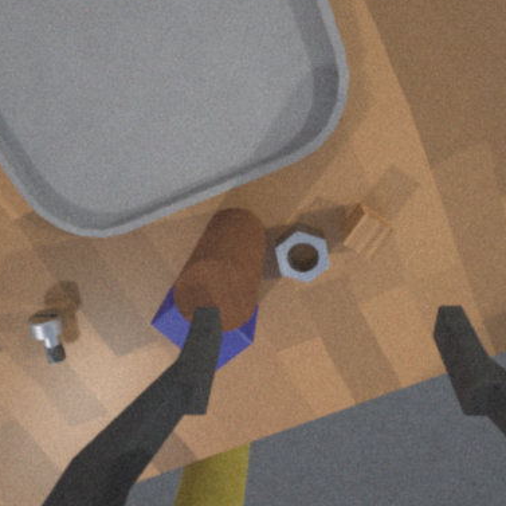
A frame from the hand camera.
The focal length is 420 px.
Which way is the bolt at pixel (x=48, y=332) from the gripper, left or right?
left

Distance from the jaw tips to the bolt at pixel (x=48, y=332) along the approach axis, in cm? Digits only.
9.9

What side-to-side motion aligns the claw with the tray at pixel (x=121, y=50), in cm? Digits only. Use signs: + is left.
+11.0

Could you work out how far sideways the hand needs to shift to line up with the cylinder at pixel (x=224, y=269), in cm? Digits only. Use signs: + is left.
+4.5

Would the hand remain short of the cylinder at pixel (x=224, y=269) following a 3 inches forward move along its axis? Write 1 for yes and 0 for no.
0

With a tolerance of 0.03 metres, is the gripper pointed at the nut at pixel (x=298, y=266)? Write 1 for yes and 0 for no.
0

